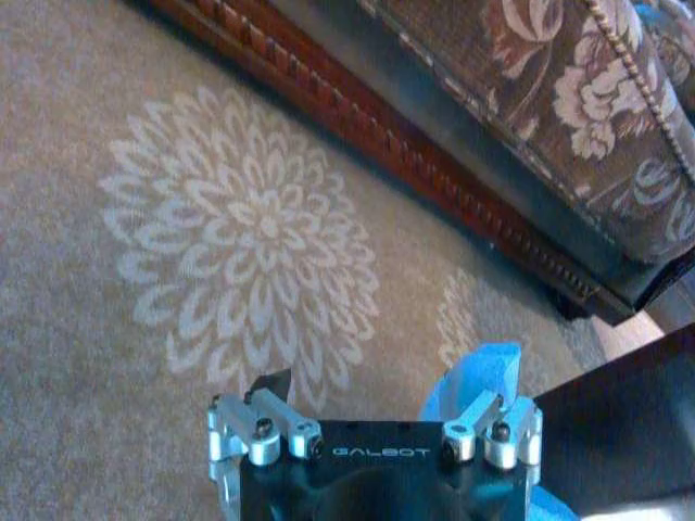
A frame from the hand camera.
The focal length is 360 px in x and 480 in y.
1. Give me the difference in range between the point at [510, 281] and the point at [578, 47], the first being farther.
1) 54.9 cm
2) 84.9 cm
1)
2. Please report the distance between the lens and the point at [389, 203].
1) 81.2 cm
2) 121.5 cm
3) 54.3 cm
1)
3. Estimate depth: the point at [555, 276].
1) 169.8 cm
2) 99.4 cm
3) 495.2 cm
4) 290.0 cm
2)
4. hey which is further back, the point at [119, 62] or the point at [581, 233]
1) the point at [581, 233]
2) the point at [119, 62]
1)
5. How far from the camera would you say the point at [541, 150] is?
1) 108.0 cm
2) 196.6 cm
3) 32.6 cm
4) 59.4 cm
4)
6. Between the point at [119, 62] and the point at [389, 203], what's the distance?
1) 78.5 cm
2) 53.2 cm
2)
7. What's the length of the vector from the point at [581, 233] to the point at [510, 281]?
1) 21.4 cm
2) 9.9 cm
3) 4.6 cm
1)
